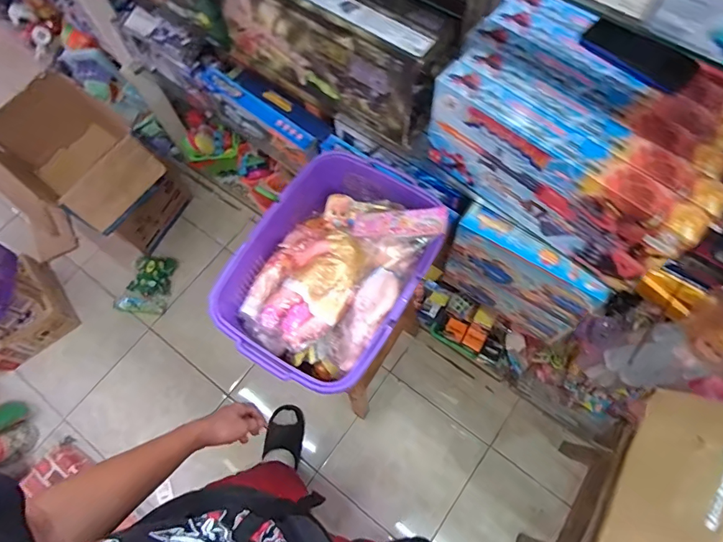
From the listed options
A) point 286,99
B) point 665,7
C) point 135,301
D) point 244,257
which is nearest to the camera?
point 665,7

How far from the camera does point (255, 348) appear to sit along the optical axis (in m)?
0.742

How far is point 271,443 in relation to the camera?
4.718ft

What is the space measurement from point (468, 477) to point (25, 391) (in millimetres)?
1471

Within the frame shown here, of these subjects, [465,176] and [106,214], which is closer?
[465,176]

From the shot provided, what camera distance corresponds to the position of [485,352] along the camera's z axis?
137.3cm

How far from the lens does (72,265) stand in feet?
5.574

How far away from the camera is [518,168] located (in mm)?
696

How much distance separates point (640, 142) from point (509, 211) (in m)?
0.221

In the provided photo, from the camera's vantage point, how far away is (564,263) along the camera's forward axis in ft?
2.584

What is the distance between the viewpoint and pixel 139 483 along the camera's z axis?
56.9 cm

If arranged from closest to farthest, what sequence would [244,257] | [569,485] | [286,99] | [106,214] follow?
[244,257], [286,99], [106,214], [569,485]

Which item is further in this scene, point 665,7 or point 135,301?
point 135,301

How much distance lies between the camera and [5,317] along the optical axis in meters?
1.434

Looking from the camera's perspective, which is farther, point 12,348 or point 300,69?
point 12,348

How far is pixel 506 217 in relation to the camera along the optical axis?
0.804m

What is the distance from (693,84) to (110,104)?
1.790m

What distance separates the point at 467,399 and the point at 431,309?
12.89 inches

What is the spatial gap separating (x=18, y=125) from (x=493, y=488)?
1816 mm

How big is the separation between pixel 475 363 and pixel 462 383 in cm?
14.1

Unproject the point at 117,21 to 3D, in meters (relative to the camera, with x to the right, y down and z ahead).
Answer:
(-0.669, -0.685, 1.254)

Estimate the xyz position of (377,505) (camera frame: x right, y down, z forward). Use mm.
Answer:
(47, 708, 1379)

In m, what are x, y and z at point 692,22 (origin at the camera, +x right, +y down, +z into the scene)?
(0.288, -0.216, 0.397)
